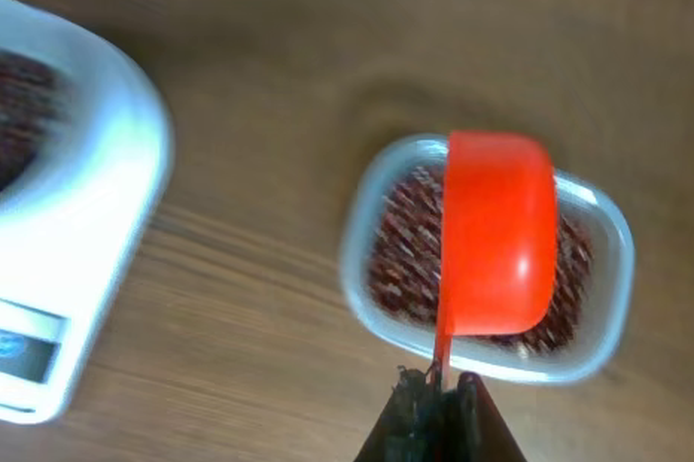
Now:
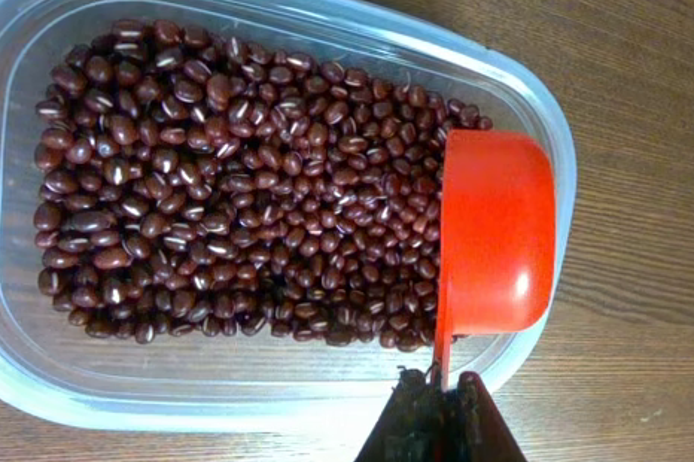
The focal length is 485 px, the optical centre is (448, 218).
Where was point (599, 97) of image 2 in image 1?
[663, 229]
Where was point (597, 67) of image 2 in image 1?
[661, 210]
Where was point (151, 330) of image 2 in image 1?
[404, 310]
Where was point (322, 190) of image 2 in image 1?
hidden
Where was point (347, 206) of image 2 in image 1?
hidden
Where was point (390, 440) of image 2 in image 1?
on the gripper
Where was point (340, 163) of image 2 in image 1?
hidden
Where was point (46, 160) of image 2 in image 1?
[382, 220]
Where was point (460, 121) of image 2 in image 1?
[569, 225]
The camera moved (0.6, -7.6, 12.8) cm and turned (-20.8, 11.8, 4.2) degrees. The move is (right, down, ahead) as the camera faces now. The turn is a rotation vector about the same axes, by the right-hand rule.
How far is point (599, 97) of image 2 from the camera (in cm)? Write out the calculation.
In image 1: (663, 229)
Lens distortion: small
Without the rotation = (663, 229) rotated by (20.8, -11.8, -4.2) degrees = (554, 39)
Shift in y = 39 − 97 = -58 px
Pixels from centre = 39 − 218 = -179 px
Depth = (focal length × move down − pixels from centre × move ahead) ÷ shift = (485 × (-7.6) − (-179) × 12.8) ÷ (-58) = (-3686 − (-2291.2)) ÷ (-58) = -1394.8 ÷ (-58) = 24.0 cm
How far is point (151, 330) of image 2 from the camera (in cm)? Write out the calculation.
In image 1: (404, 310)
Lens distortion: small
Without the rotation = (404, 310) rotated by (20.8, -11.8, -4.2) degrees = (300, 139)
Shift in y = 139 − 330 = -191 px
Pixels from centre = 139 − 218 = -79 px
Depth = (focal length × move down − pixels from centre × move ahead) ÷ shift = (485 × (-7.6) − (-79) × 12.8) ÷ (-191) = (-3686 − (-1011.2)) ÷ (-191) = -2674.8 ÷ (-191) = 14.0 cm
